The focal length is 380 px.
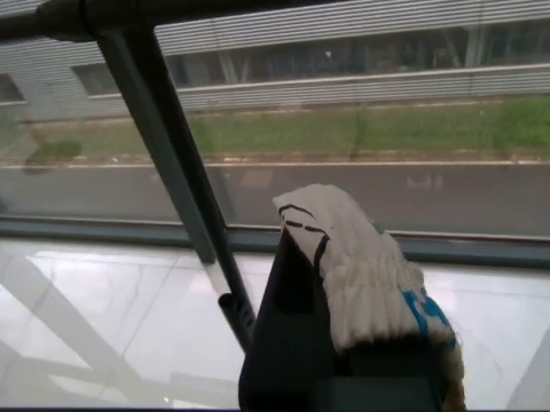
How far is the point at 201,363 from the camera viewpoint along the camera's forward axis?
4.259 feet

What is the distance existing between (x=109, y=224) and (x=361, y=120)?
52.41 inches

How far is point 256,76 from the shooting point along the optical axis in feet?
3.88

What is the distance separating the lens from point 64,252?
186.5 cm

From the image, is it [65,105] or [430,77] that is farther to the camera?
[65,105]

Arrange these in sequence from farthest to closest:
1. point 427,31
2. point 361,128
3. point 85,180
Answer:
point 85,180 → point 361,128 → point 427,31

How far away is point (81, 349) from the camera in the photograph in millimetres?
1435

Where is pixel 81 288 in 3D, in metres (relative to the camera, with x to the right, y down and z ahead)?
(-0.850, 0.367, 1.663)

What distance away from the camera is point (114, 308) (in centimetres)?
154.8

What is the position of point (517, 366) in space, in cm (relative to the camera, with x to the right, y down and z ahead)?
(72.4, 48.1, 107.9)

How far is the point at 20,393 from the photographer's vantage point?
1.35 metres

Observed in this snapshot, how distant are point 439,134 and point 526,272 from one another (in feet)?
2.02

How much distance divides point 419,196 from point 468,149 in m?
0.24

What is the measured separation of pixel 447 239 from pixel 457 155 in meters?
0.37

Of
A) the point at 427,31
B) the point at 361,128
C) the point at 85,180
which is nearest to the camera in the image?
the point at 427,31

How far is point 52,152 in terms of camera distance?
163.2 centimetres

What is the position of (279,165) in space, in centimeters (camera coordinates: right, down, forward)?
(1.6, -15.2, 139.5)

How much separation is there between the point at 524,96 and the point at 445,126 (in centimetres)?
21.9

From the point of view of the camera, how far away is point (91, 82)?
1.34 metres

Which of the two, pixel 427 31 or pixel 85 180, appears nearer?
pixel 427 31

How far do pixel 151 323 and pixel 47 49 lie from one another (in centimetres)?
104.5

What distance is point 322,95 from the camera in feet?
3.84

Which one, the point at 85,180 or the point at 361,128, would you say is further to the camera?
the point at 85,180
